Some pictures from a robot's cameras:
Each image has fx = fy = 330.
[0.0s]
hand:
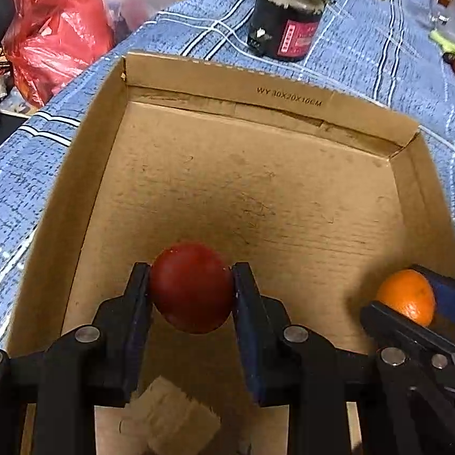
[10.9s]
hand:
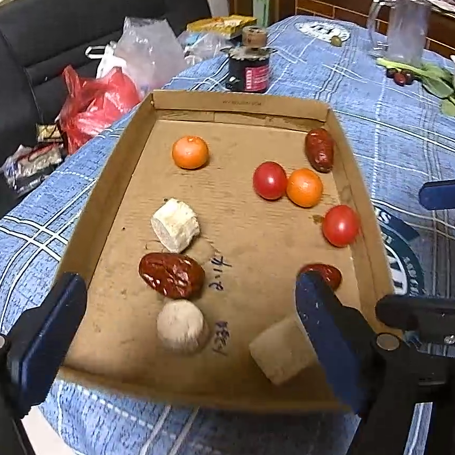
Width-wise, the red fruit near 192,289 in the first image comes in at 2.9 centimetres.
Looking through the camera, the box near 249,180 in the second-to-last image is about 18.2 centimetres away.
